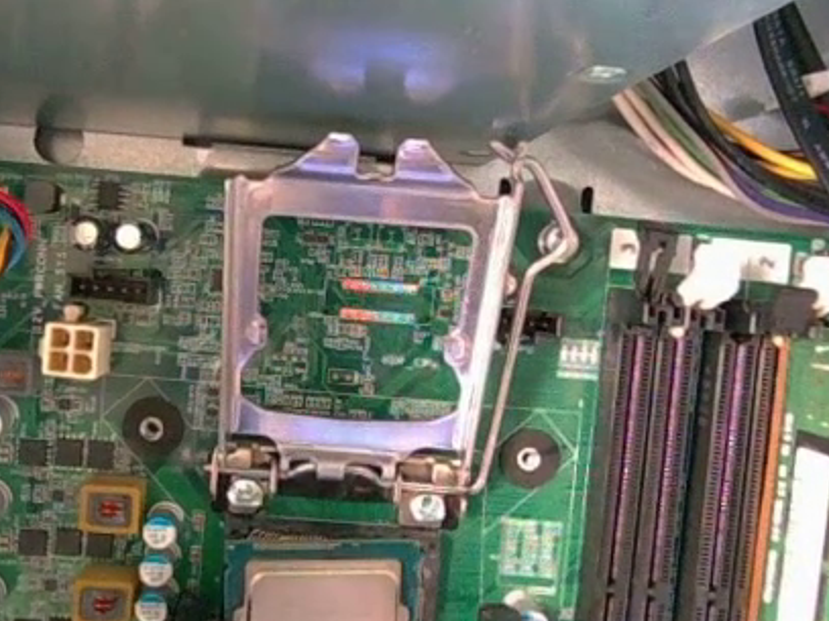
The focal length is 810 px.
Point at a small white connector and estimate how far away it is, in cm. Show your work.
Position in the image: (827, 275)
Opposite edges: (824, 255), (824, 314)
Apparent size = 314 - 255 = 59 px
Actual size: about 1.1 cm
Depth = focal length * actual size / apparent size = 810 * 1.1 / 59 = 15.1 cm
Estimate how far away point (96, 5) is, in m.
0.083
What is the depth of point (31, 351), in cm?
16.0
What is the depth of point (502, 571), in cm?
16.5
